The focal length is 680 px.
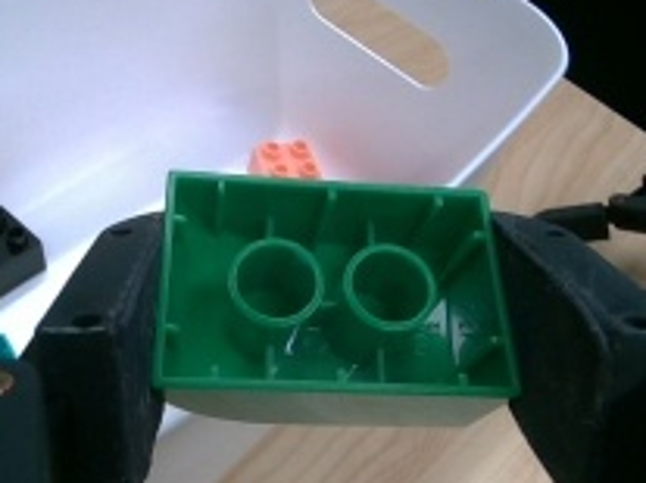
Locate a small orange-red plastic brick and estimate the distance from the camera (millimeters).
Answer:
(282, 157), 363 millimeters

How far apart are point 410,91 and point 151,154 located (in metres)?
0.141

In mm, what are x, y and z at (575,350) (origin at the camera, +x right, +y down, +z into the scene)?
(28, 12, 78)

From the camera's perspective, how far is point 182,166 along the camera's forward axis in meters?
0.364

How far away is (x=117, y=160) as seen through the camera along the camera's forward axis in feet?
1.146

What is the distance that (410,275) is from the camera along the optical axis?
94mm

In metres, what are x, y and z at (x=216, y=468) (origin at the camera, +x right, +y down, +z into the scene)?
(-0.039, 0.082, 0.244)

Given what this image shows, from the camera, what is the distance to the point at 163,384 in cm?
8.3

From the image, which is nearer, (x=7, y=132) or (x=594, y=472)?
(x=594, y=472)

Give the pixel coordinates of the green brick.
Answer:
[326,297]

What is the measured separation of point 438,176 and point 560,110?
203 mm

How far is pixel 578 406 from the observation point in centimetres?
7.7

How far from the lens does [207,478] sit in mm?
243

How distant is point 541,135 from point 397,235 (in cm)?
41.0

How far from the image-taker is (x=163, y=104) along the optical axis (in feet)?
1.195

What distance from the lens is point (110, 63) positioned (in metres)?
0.316

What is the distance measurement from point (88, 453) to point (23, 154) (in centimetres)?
26.8

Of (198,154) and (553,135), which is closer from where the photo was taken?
(198,154)

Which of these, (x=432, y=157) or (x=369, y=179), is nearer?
(x=432, y=157)
